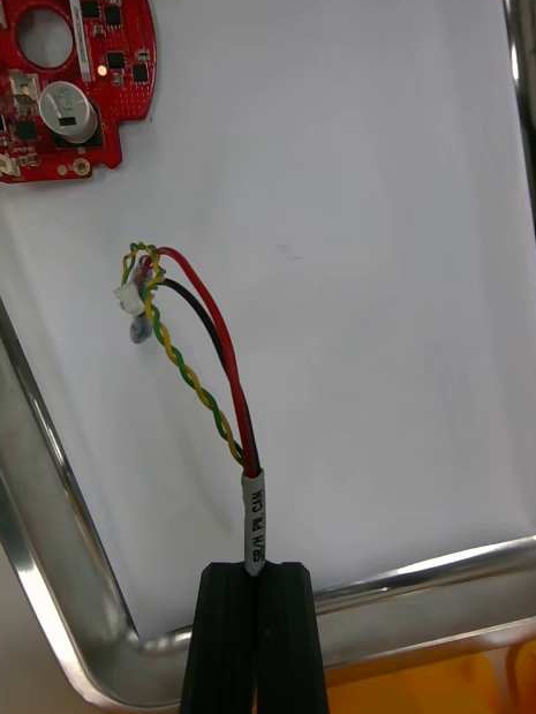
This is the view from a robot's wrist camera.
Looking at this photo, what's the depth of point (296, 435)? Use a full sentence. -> From the viewpoint of this photo, point (296, 435) is 0.196 meters away.
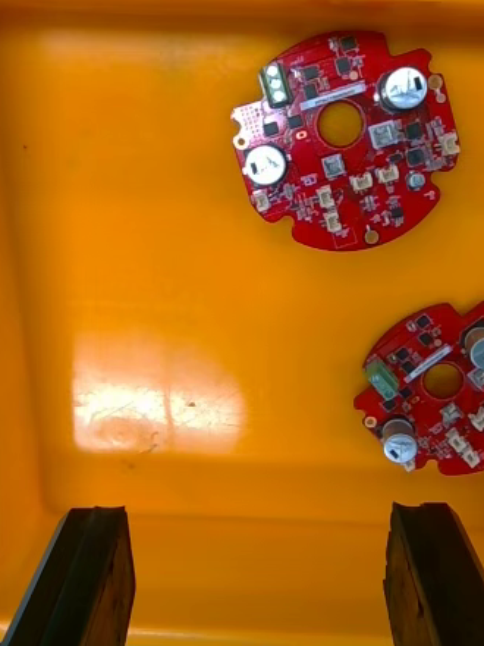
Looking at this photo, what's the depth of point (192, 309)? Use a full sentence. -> From the viewpoint of this photo, point (192, 309) is 0.284 meters away.
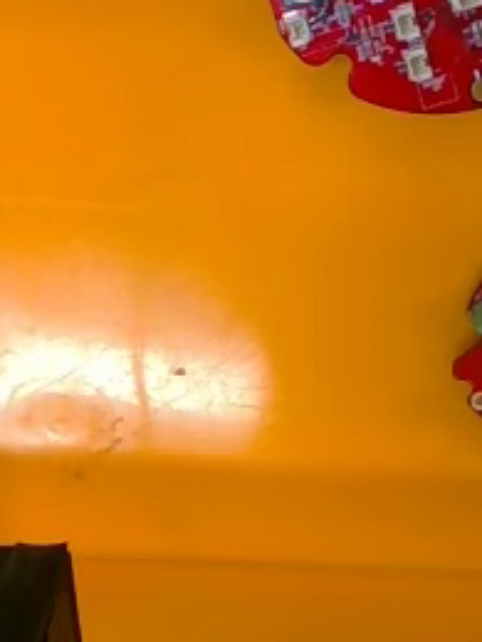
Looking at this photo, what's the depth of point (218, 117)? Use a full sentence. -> From the viewpoint of this photo, point (218, 117) is 0.266 meters away.
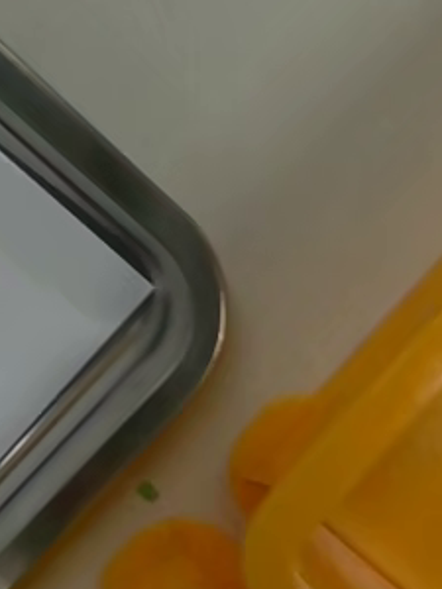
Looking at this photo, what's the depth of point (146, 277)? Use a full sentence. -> From the viewpoint of this photo, point (146, 277) is 0.252 meters away.
